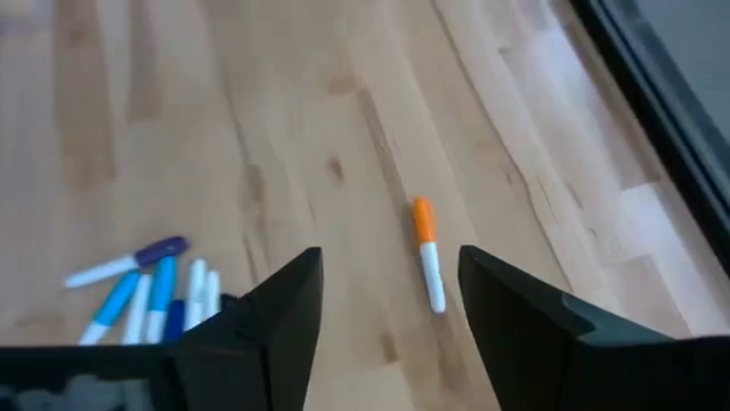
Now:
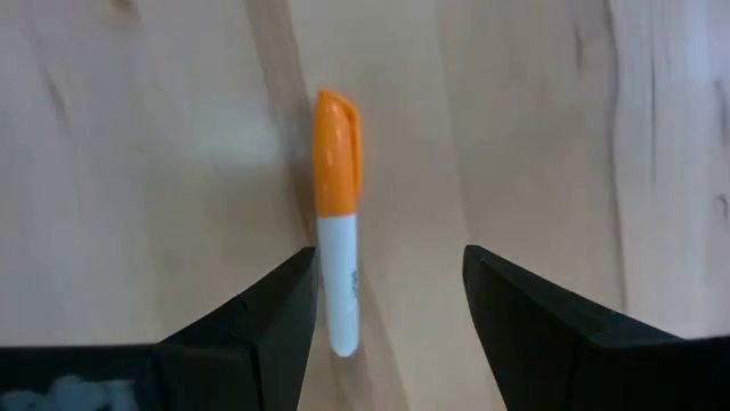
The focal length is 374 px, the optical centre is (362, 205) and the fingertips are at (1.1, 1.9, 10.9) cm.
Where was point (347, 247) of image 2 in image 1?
[433, 256]
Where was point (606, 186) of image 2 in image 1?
[539, 227]
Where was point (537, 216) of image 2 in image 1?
[515, 242]
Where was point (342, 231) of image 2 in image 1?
[430, 249]
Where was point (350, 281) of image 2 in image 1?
[437, 272]
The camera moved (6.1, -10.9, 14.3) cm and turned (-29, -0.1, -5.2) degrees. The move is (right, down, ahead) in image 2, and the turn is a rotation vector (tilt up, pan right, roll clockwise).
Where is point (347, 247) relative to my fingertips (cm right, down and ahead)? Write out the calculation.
Same point in image 1: (433, 256)
Lens distortion: small
Corrected for the turn = (433, 256) rotated by (29, 0.1, 5.2) degrees = (442, 67)
Parallax in y = 67 − 247 = -180 px
Pixels from centre = 67 − 205 = -138 px
Depth = (focal length × move down − pixels from centre × move ahead) / parallax = (374 × (-10.9) − (-138) × 14.3) / (-180) = (-4076.6 − (-1973.4)) / (-180) = -2103.2 / (-180) = 11.7 cm
Right of the camera = (x − centre x) × depth / focal length = (347 − 362) × 11.7 / 374 = -0.5 cm
Down from the camera = (y − centre y) × depth / focal length = (247 − 205) × 11.7 / 374 = 1.3 cm
From the fingertips = (right, down, depth) − fingertips = (-0.5, 1.3, 11.7) − (1.1, 1.9, 10.9) = (-1.6, -0.6, 0.8) cm
Would closing now pinch that exact spot? maybe
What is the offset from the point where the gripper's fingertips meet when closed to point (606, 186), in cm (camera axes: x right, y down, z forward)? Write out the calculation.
Same point in image 1: (539, 227)
Lens distortion: small
Corrected for the turn = (539, 227) rotated by (29, 0.1, 5.2) degrees = (563, 45)
Parallax in y = 45 − 186 = -141 px
Pixels from centre = 45 − 205 = -160 px
Depth = (focal length × move down − pixels from centre × move ahead) / parallax = (374 × (-10.9) − (-160) × 14.3) / (-141) = (-4076.6 − (-2288)) / (-141) = -1788.6 / (-141) = 12.7 cm
Right of the camera = (x − centre x) × depth / focal length = (606 − 362) × 12.7 / 374 = 8.3 cm
Down from the camera = (y − centre y) × depth / focal length = (186 − 205) × 12.7 / 374 = -0.6 cm
From the fingertips = (right, down, depth) − fingertips = (8.3, -0.6, 12.7) − (1.1, 1.9, 10.9) = (7.2, -2.5, 1.8) cm
Would closing now pinch that exact spot? no
